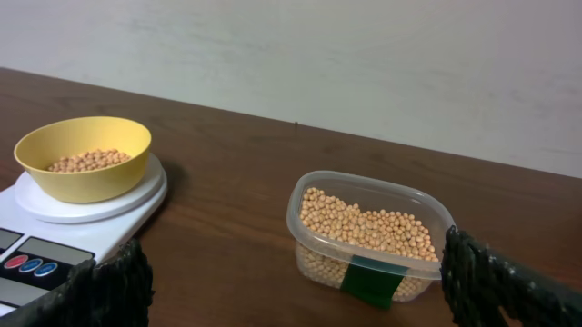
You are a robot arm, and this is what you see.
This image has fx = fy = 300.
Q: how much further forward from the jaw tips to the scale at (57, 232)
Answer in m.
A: Around 0.148 metres to go.
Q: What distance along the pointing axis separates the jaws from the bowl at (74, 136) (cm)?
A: Approximately 24.4 centimetres.
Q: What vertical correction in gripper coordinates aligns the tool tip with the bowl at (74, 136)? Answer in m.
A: Shift 0.042 metres down.
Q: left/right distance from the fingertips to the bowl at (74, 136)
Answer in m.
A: 0.247 metres left or so.
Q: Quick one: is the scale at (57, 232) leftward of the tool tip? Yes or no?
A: yes
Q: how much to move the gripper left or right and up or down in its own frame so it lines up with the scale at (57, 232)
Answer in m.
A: Go 0.216 metres left and 0.103 metres down.
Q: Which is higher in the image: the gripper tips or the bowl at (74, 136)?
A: The bowl at (74, 136) is higher in the image.
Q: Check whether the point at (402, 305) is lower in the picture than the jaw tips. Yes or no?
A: Yes.
